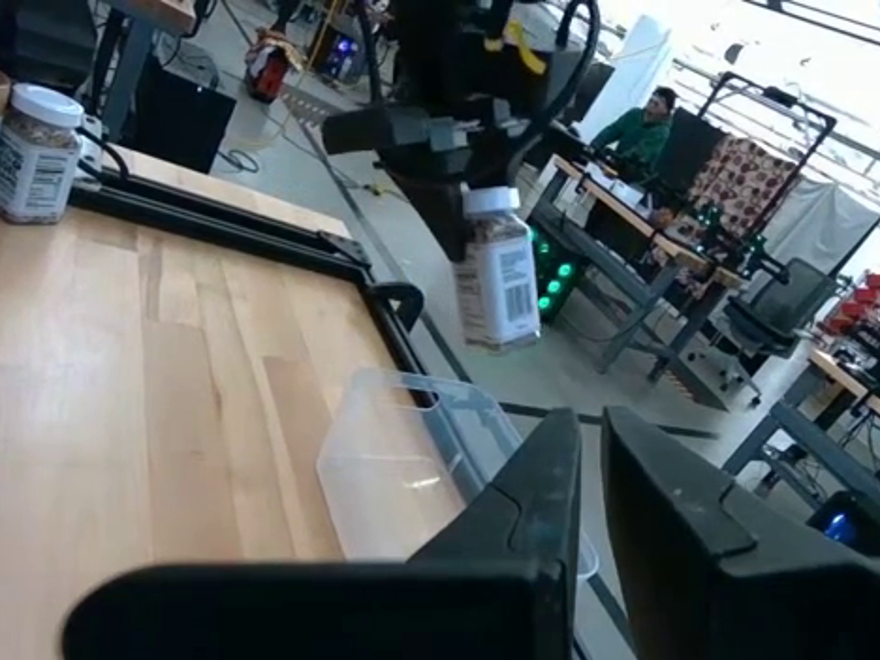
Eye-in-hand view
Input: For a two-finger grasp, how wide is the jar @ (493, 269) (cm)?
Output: Around 5 cm across.
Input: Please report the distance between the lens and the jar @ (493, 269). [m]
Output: Roughly 0.40 m.
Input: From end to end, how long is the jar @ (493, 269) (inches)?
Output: About 4 in, I think.
